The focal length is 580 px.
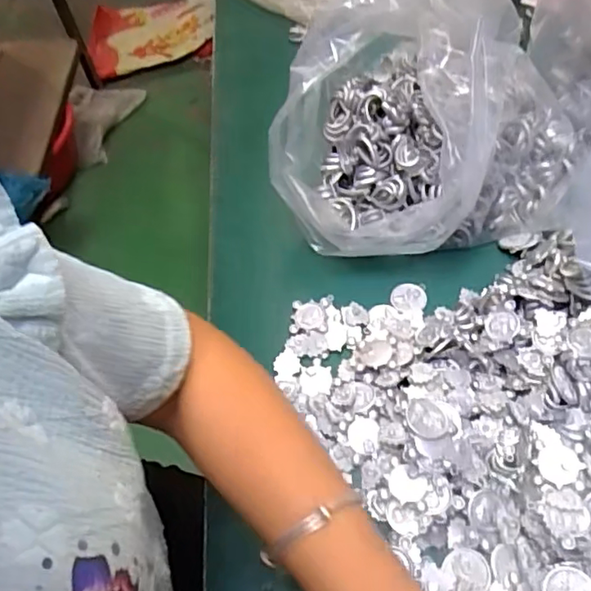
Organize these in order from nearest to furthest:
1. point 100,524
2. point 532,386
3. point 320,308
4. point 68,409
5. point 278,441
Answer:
point 100,524, point 68,409, point 278,441, point 532,386, point 320,308

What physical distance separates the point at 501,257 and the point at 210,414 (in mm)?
300

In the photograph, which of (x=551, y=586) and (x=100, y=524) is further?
(x=551, y=586)

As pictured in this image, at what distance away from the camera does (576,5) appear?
51.6 centimetres

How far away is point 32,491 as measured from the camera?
21.0 cm

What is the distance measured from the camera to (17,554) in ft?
0.647

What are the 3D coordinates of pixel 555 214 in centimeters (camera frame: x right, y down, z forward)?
(21.9, -6.8, 48.7)

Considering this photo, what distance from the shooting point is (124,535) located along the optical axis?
0.776ft

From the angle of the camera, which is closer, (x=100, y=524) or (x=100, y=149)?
(x=100, y=524)

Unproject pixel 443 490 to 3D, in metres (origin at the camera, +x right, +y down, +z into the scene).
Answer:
(0.095, 0.125, 0.373)

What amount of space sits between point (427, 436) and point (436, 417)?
1.5 cm

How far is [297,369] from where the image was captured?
45.0 cm

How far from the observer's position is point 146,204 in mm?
1954

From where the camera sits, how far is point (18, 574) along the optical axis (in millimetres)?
195

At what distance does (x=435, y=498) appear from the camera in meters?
0.371

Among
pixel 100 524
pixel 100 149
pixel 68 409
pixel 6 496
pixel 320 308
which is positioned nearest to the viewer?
pixel 6 496

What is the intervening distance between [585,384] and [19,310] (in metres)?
0.363

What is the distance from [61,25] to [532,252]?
6.197ft

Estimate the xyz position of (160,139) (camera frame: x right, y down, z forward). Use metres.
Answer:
(-0.421, -0.488, 1.816)

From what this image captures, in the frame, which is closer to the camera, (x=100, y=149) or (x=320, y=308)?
(x=320, y=308)

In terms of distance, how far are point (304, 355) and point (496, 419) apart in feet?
0.486

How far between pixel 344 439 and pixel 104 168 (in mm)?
1708

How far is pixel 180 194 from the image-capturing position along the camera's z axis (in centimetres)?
190.0
